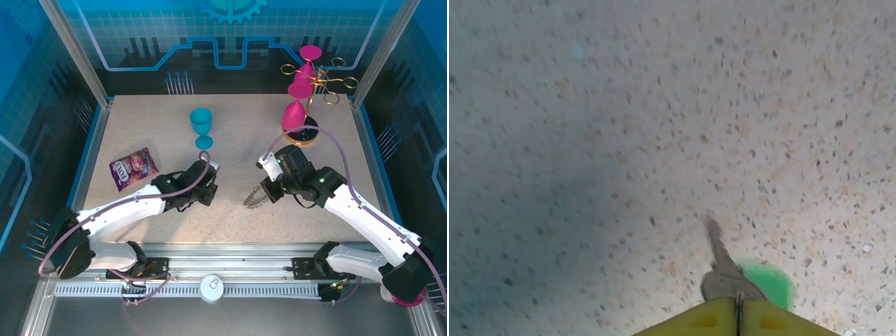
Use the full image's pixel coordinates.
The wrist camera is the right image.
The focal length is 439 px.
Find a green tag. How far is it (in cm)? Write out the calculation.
Pixel: (768, 284)
Opposite edges: (752, 260), (791, 301)
Span in pixels = sqrt((791 - 752)^2 + (301 - 260)^2) = 57 px
Real span ≈ 2.6 cm
Distance = focal length * real span / span in pixels = 439 * 2.6 / 57 = 20.0 cm
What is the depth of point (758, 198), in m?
0.214
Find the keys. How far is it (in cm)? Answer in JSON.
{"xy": [723, 264], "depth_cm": 20.8}
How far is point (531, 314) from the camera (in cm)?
20.3
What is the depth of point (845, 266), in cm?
21.0
